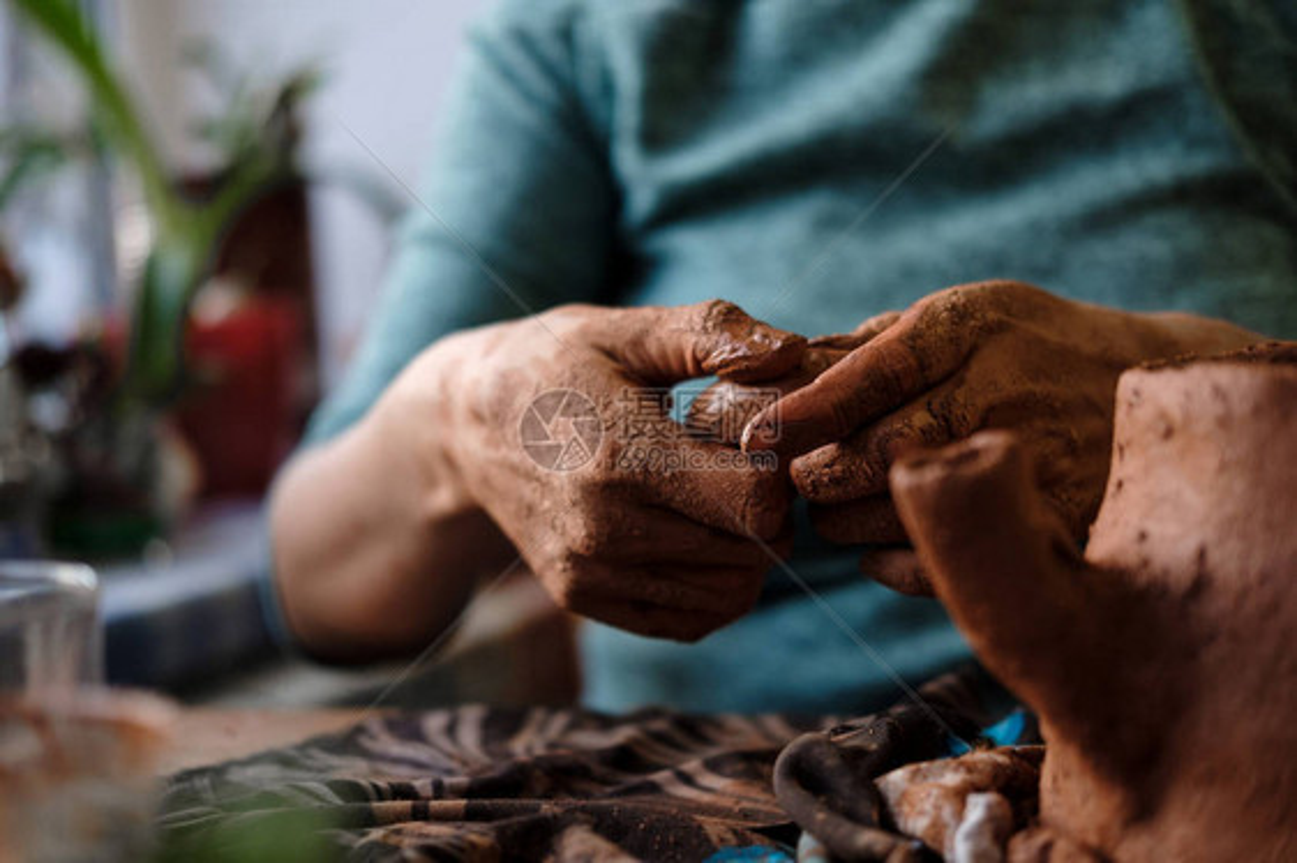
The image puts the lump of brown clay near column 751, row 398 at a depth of 417 millimeters.
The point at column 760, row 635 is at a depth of 595 millimeters.
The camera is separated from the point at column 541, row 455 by 455 millimeters.
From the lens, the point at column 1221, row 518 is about 349 millimeters away.
